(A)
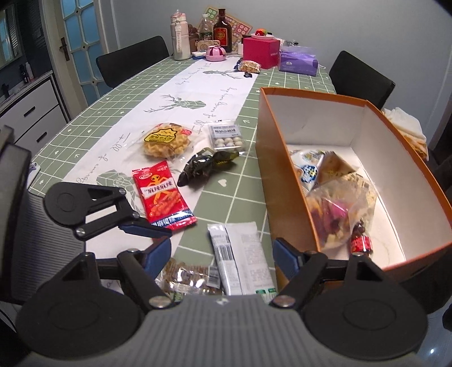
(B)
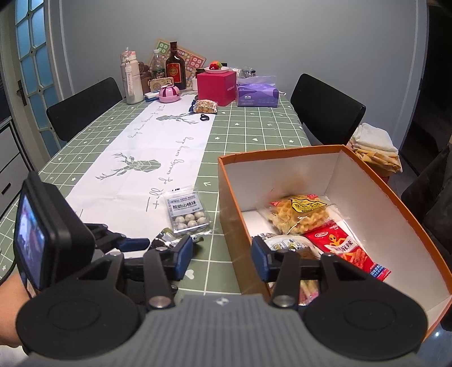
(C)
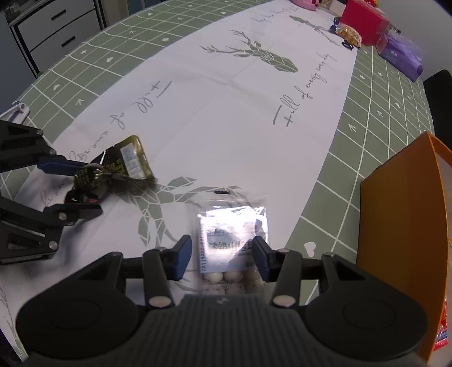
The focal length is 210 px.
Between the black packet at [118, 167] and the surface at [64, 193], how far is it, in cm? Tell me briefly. They're about 8.2 cm apart.
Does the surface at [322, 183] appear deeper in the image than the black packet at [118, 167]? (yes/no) Yes.
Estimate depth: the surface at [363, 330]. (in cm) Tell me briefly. It's 3.8 cm away.
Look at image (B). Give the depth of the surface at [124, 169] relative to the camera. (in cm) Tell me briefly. Somewhere near 45.7 cm.
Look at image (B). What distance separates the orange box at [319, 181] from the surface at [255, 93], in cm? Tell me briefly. Somewhere around 48.3 cm.
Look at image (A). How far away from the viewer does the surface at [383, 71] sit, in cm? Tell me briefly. I'd estimate 73.9 cm.
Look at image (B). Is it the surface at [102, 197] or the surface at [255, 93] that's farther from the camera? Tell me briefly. The surface at [255, 93], by depth.
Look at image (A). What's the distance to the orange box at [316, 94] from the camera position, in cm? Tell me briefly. I'd estimate 30.7 cm.
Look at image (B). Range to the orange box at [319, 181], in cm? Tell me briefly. Its depth is about 34.9 cm.
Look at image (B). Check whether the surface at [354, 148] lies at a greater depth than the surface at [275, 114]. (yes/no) Yes.
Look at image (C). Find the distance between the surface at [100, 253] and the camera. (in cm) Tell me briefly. About 17.0 cm from the camera.
